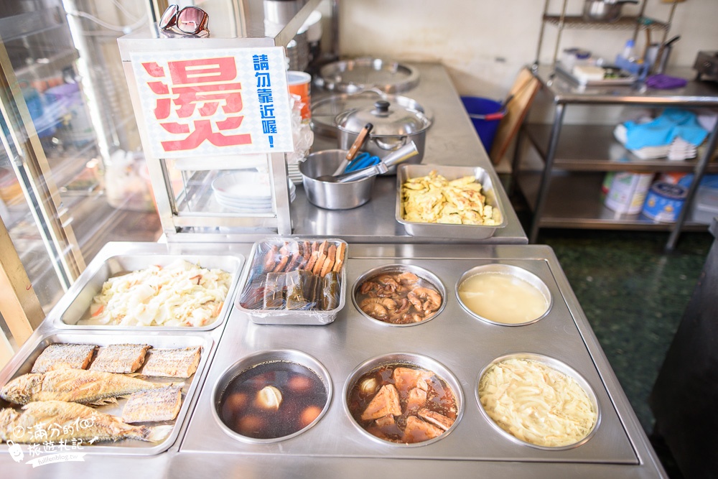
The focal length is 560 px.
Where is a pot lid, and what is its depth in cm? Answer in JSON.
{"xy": [383, 119], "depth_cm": 154.6}
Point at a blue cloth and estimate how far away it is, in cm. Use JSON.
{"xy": [665, 130], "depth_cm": 214.8}
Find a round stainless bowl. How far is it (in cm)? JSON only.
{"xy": [556, 367], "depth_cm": 98.6}
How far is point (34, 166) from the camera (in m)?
1.232
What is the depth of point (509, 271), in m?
1.205
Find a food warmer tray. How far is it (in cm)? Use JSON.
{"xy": [136, 262], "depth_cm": 124.4}
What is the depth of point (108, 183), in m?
1.913
